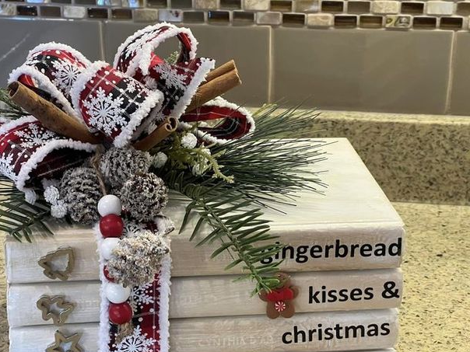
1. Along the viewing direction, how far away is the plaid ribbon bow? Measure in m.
0.678 m from the camera.
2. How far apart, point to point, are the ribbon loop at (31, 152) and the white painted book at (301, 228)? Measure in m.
0.168 m
